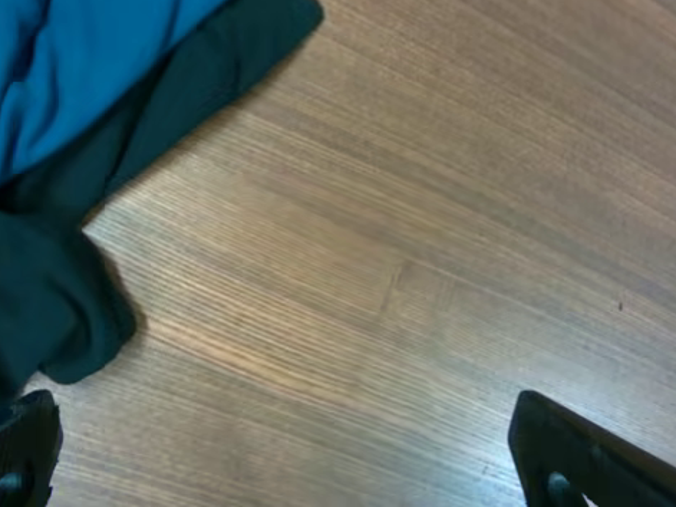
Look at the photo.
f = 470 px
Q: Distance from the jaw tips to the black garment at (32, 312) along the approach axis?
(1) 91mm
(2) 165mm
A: (1)
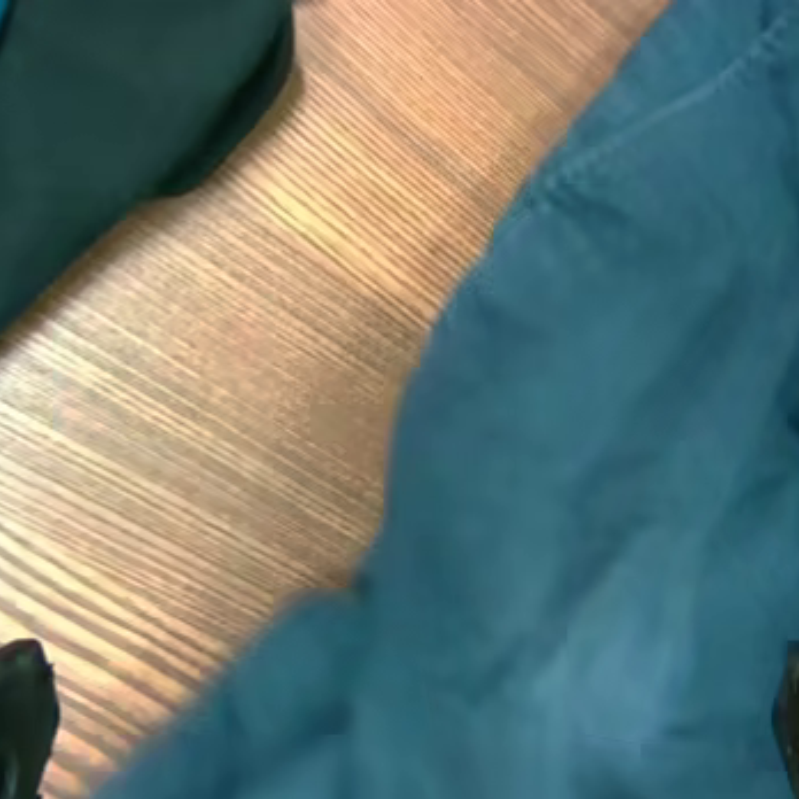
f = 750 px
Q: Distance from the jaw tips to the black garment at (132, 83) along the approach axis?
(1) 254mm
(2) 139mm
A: (2)
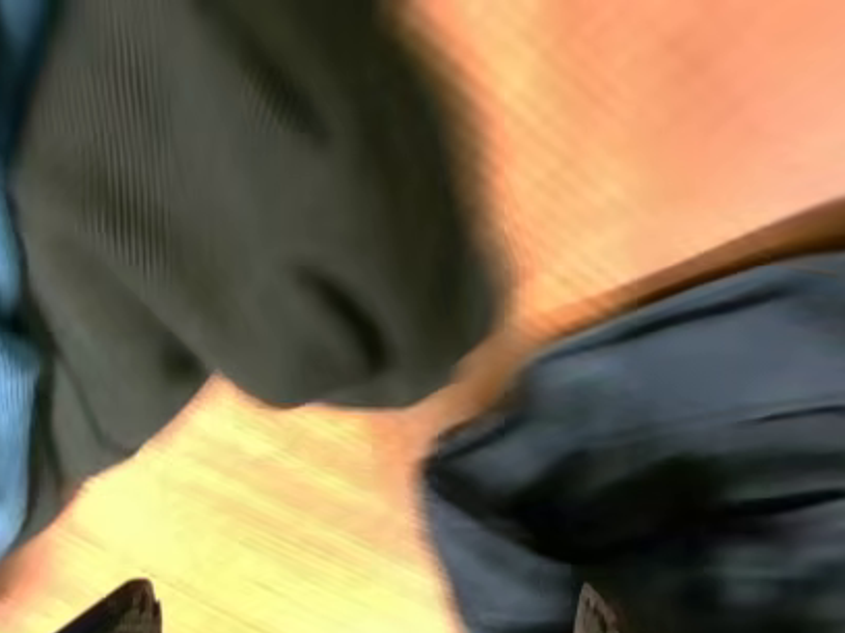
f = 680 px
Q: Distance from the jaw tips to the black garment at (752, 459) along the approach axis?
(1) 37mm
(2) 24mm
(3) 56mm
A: (3)
